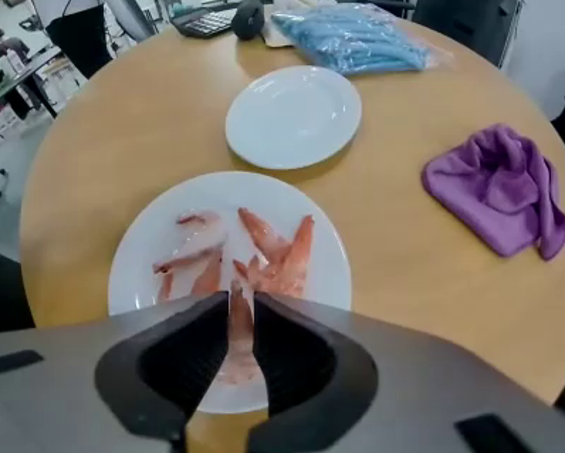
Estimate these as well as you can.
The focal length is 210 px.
Question: Measure how far the white plate @ (134, 249) and pixel (149, 57) are from each other.
Answer: Straight line: 0.42 m.

Question: Is pixel (246, 164) further away from the camera than pixel (283, 271)?
Answer: Yes.

Question: quick check: the white plate @ (134, 249) or pixel (188, 151) closer to cam?
Answer: The white plate @ (134, 249), by the look of it.

Question: From the camera, how far is pixel (57, 135)?
Answer: It's about 0.19 m away.

Question: What is the distance between the camera and pixel (344, 53)?
Answer: Around 0.23 m.

Question: Which has more distance from the camera: pixel (149, 57) or pixel (378, 288)?
Answer: Pixel (149, 57) sits farther back.

Question: How far is pixel (378, 288) located from pixel (283, 271)?
Answer: Estimated: 0.06 m.

